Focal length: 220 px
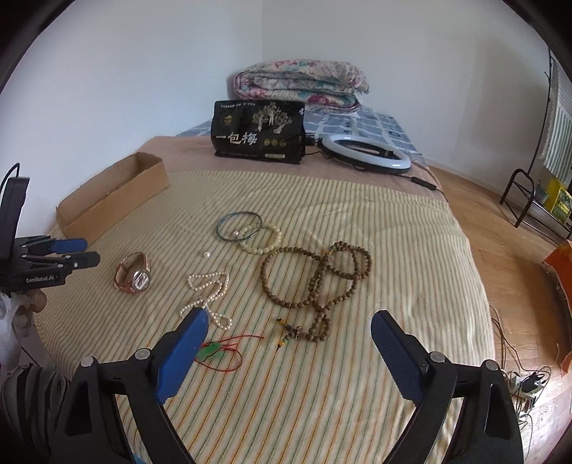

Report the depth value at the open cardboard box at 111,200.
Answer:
29.8 cm
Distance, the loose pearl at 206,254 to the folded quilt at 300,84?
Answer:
113.3 cm
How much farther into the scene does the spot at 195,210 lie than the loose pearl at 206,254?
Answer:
7.3 cm
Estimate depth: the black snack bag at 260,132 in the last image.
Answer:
46.4 cm
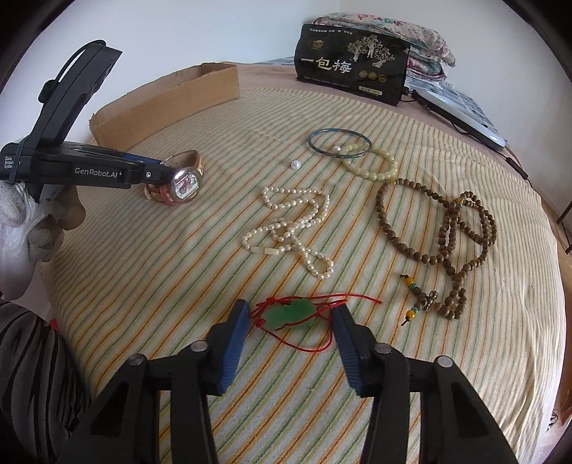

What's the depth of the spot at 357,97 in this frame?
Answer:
33.1 cm
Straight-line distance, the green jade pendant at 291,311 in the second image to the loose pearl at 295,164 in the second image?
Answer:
12.9 cm
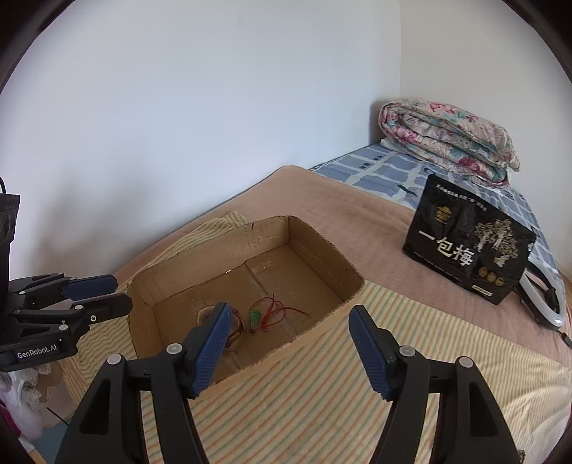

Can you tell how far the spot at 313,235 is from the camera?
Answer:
30.1 cm
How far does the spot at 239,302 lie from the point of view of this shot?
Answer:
28.4 cm
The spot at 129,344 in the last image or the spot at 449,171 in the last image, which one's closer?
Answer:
the spot at 129,344 in the last image
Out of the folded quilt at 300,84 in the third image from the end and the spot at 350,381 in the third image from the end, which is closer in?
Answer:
the spot at 350,381 in the third image from the end
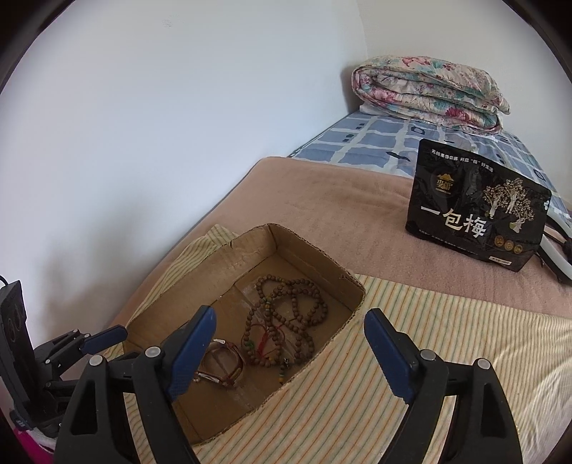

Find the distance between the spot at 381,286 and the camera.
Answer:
26.2 cm
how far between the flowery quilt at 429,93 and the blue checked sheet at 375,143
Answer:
46.0 cm
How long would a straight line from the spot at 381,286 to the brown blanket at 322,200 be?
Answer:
21.3 cm
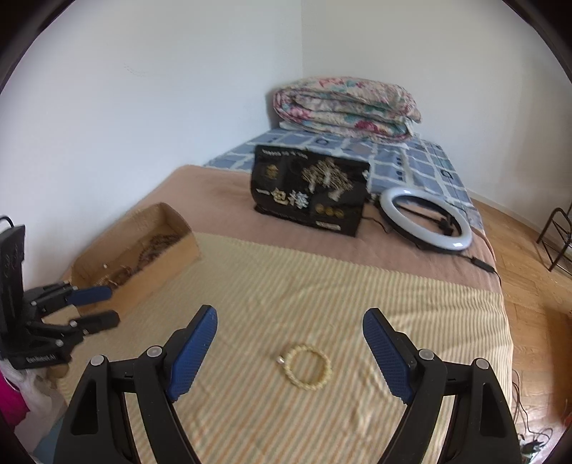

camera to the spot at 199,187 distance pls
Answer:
58.7 cm
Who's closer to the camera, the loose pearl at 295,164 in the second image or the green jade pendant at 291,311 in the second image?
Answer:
the green jade pendant
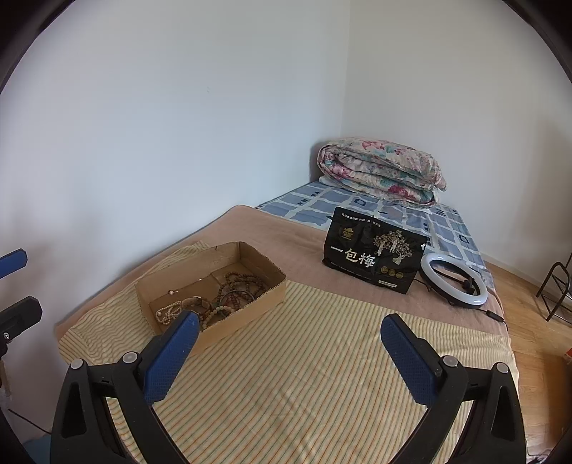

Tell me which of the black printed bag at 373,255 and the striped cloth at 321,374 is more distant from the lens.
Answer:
the black printed bag
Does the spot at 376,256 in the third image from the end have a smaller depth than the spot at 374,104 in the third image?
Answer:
yes
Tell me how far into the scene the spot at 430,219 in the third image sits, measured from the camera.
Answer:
30.3 cm
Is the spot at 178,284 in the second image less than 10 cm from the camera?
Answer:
no
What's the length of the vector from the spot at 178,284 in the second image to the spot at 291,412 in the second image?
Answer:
10.4 cm
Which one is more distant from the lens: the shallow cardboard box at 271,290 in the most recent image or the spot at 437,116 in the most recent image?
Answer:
the spot at 437,116 in the most recent image
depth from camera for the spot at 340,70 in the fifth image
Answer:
108.5 cm
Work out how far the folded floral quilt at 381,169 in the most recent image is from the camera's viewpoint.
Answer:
106.9 cm
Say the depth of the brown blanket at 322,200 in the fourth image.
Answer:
41.2 cm
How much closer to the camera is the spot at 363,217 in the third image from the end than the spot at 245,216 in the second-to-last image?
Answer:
11.6 cm
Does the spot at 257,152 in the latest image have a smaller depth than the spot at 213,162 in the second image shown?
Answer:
no
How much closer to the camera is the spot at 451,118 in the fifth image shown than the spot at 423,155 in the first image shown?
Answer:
43.8 cm
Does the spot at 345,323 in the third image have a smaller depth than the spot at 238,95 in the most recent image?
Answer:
yes
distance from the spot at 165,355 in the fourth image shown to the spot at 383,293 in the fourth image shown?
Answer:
25.2 cm
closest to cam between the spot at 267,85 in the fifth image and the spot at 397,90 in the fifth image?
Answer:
the spot at 397,90 in the fifth image
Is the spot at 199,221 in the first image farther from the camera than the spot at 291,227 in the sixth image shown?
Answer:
no
